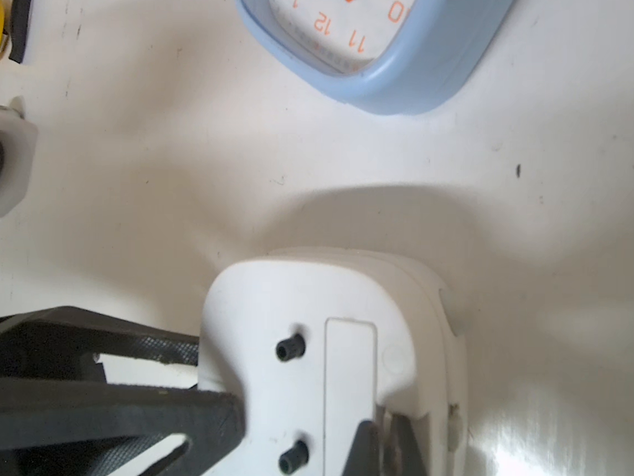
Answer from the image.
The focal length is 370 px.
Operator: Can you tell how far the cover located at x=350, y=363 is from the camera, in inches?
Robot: That's 4.1 in.
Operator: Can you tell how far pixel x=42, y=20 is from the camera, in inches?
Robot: That's 13.3 in.
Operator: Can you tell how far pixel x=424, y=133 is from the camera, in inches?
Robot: That's 4.9 in.
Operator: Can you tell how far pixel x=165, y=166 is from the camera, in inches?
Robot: That's 8.6 in.
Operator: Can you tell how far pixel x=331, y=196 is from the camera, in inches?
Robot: That's 5.8 in.
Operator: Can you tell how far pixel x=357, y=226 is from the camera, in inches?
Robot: That's 5.5 in.
